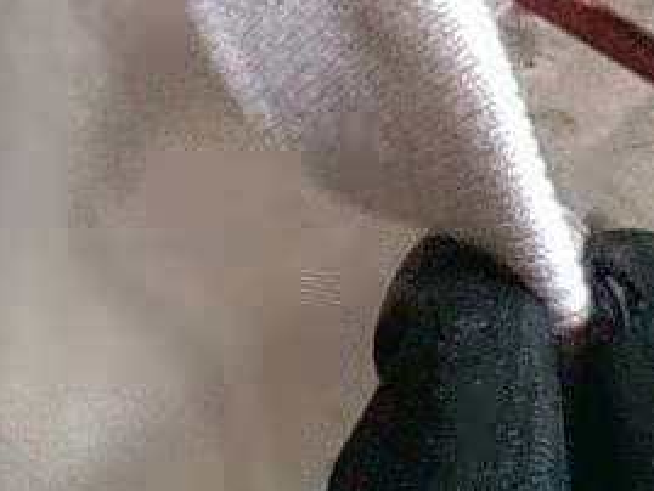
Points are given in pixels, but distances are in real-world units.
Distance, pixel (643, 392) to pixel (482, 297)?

Estimated: 13 millimeters.

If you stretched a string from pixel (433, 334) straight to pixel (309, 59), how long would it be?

Around 24 millimeters, point to point.

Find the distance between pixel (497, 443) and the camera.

63 millimeters.

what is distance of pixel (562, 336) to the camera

Its depth is about 74 millimeters.

